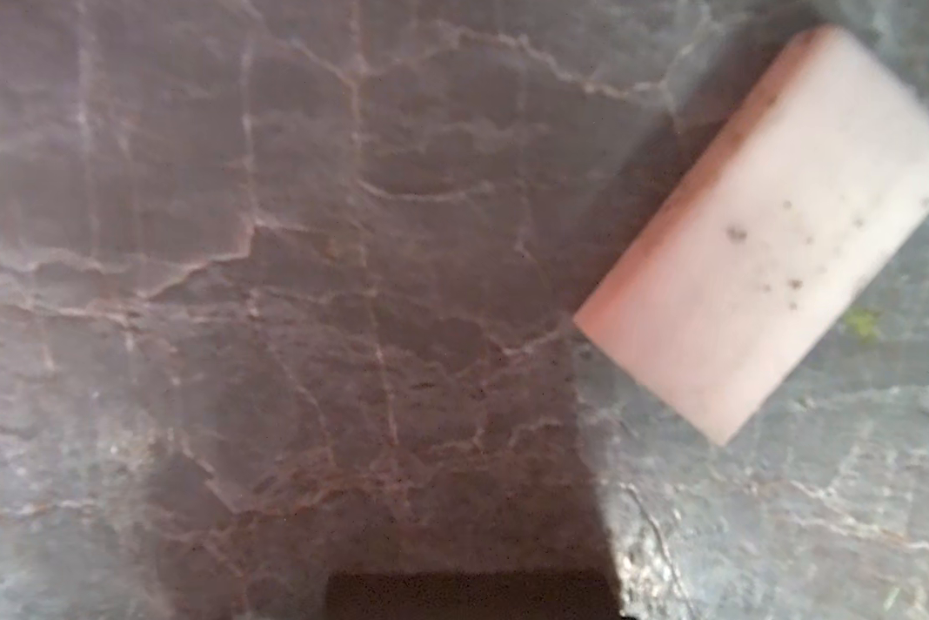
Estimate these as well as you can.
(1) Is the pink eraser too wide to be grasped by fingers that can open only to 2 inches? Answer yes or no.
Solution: no
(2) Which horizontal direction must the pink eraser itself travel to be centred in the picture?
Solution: left
